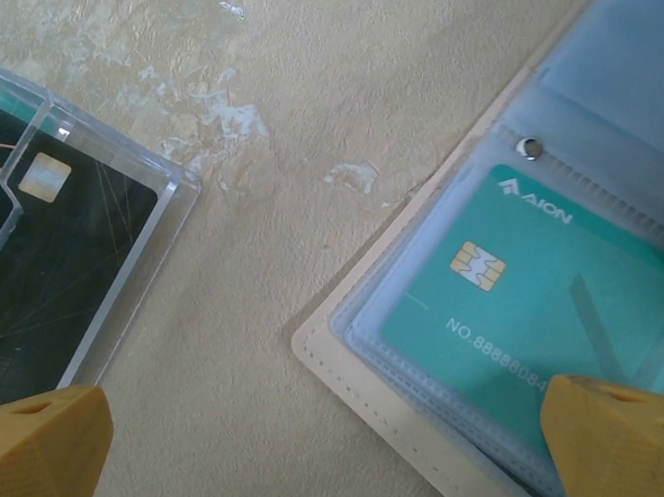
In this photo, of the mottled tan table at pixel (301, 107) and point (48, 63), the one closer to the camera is the mottled tan table at pixel (301, 107).
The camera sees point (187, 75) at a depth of 14.8cm.
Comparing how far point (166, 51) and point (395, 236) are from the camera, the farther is point (166, 51).
